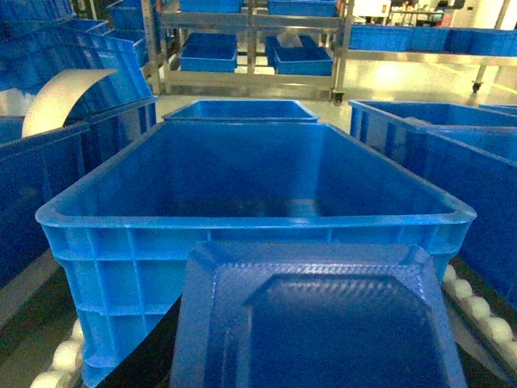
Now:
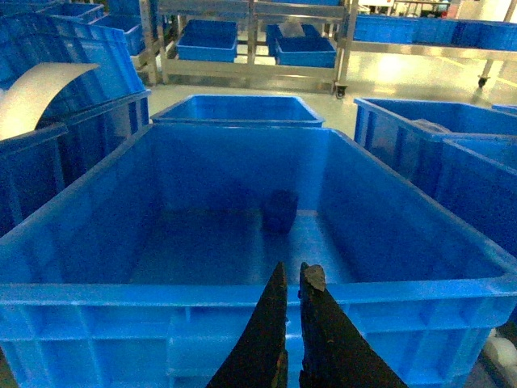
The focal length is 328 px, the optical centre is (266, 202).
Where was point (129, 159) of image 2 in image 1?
[147, 148]
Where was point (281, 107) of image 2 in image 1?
[280, 109]
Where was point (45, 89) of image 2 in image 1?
[71, 91]
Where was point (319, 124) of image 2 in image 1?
[315, 121]
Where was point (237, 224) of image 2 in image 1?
[242, 211]
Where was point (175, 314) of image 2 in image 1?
[199, 240]
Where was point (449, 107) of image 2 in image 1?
[438, 107]
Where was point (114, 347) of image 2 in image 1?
[152, 270]
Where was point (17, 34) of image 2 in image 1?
[45, 44]
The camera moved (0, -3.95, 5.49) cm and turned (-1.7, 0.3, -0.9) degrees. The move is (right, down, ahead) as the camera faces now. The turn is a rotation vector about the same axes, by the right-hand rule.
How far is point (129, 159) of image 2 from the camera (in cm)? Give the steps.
Same point in image 1: (147, 148)
Lens distortion: small
Without the rotation = (147, 148) rotated by (1.7, -0.3, 0.9) degrees = (145, 136)
Parallax in y = 136 - 159 = -23 px
Pixels from centre = 136 - 202 = -66 px
Depth = (focal length · move down - pixels from centre · move ahead) / parallax = (328 · (-3.95) - (-66) · 5.49) / (-23) = (-1295.6 - (-362.34)) / (-23) = -933.26 / (-23) = 40.6 cm
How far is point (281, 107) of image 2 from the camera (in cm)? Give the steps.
Same point in image 1: (280, 109)
Lens distortion: small
Without the rotation = (280, 109) rotated by (1.7, -0.3, 0.9) degrees = (280, 99)
Parallax in y = 99 - 107 = -8 px, too small to triangulate
Estimated depth ≈ 94.8 cm
